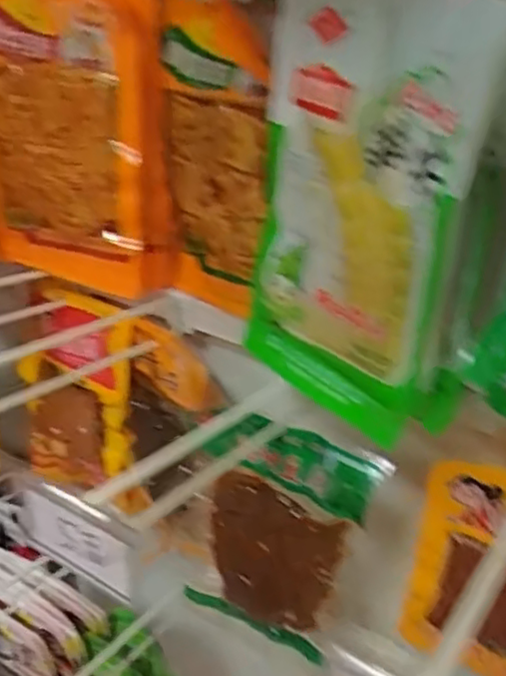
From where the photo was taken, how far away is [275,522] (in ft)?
1.78

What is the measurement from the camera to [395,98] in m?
0.37

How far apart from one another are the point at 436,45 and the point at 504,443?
11.16 inches

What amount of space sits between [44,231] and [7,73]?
12.9cm

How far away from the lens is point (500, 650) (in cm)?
50.0

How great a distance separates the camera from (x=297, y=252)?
1.520ft

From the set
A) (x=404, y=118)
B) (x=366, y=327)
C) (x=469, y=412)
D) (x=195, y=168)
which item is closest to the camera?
(x=404, y=118)

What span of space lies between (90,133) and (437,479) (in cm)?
38.0

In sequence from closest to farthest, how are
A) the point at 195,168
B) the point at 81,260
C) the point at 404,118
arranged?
the point at 404,118 → the point at 195,168 → the point at 81,260

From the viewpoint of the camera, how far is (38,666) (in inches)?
27.21

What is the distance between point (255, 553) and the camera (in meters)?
0.57

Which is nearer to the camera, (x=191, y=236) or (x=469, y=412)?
(x=469, y=412)

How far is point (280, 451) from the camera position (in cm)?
50.3

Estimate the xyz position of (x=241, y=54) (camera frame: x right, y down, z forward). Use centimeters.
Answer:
(-0.8, -19.6, 48.4)

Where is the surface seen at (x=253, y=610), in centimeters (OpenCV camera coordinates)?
(0.1, 24.7, 59.4)

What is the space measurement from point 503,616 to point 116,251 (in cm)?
42.7

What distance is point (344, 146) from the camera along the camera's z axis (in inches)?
15.69

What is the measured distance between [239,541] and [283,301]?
0.22m

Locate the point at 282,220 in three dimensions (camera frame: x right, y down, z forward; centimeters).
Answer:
(2.1, -7.9, 46.3)

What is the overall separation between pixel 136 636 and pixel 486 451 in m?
0.40

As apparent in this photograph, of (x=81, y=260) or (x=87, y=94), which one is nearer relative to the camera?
(x=87, y=94)

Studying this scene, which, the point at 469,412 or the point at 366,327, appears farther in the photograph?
the point at 469,412

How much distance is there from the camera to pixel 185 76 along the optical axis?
0.52 meters
